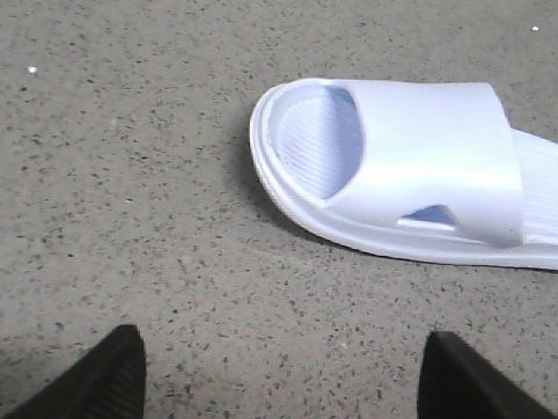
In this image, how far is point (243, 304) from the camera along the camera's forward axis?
244mm

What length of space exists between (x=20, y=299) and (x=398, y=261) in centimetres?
17.3

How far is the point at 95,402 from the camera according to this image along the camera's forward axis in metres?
0.085

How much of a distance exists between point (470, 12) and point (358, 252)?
0.263 meters

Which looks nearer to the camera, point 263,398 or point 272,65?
point 263,398

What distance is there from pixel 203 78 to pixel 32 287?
0.463ft

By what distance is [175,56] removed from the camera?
304 mm

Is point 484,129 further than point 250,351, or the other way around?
point 484,129

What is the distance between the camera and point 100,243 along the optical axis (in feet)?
0.770

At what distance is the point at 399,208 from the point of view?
0.256m

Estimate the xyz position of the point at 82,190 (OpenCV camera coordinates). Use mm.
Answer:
(-83, -8, 244)

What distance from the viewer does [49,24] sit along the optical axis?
0.283 m

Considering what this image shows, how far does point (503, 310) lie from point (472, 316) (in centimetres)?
2.1

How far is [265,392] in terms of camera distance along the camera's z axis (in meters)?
0.228

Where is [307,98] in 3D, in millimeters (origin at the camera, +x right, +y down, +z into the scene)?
(14, -56, 286)

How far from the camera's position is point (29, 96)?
25.8 centimetres

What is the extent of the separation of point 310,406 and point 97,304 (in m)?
0.094

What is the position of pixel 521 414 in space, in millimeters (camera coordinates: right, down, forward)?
(35, 30, 83)

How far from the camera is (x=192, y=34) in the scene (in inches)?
12.47

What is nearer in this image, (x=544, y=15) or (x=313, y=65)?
(x=313, y=65)

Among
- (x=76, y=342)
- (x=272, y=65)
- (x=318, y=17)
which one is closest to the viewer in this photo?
(x=76, y=342)

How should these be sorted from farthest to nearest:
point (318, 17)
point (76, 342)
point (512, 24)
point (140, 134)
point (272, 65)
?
point (512, 24) > point (318, 17) > point (272, 65) > point (140, 134) > point (76, 342)

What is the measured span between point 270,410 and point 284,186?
0.092 m
